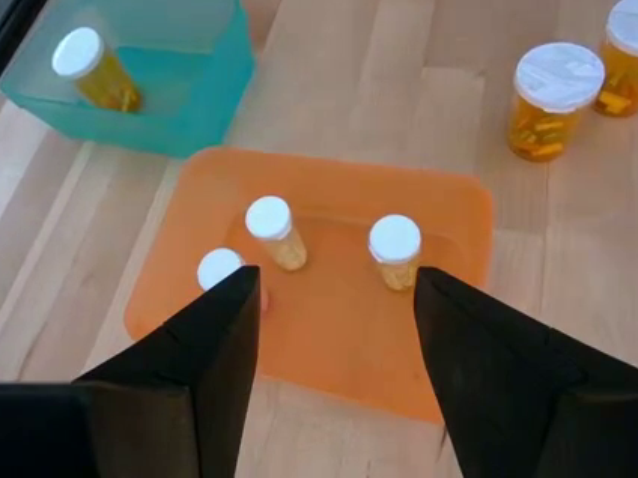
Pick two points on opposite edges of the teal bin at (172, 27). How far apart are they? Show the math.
Real size: about 19.2 cm
Edge pixels: (26, 42), (247, 81)
Size in pixels = sqrt((247 - 26)^2 + (81 - 42)^2) = 224 px
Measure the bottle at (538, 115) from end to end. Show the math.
Real size: about 7.5 cm
Edge pixels: (519, 155), (574, 45)
Size in pixels = sqrt((574 - 519)^2 + (155 - 45)^2) = 123 px
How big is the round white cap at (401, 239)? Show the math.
Real size: about 2.7 cm
Edge pixels: (369, 239), (420, 239)
Size in pixels = 420 - 369 = 51 px
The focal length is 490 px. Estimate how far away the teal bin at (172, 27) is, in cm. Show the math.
Depth = focal length * real size / size in pixels = 490 * 19.2 / 224 = 42.0 cm
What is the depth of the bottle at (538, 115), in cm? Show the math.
Depth = focal length * real size / size in pixels = 490 * 7.5 / 123 = 29.9 cm
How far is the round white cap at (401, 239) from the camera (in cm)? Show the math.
Depth = focal length * real size / size in pixels = 490 * 2.7 / 51 = 25.9 cm
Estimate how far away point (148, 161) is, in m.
0.413
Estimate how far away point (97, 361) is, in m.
0.340
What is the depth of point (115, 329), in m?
0.348
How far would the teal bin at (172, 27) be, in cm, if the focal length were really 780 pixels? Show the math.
Depth = focal length * real size / size in pixels = 780 * 19.2 / 224 = 66.9 cm
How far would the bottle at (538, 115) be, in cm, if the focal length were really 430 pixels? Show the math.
Depth = focal length * real size / size in pixels = 430 * 7.5 / 123 = 26.2 cm
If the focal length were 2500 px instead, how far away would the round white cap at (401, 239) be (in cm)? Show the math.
Depth = focal length * real size / size in pixels = 2500 * 2.7 / 51 = 132.4 cm
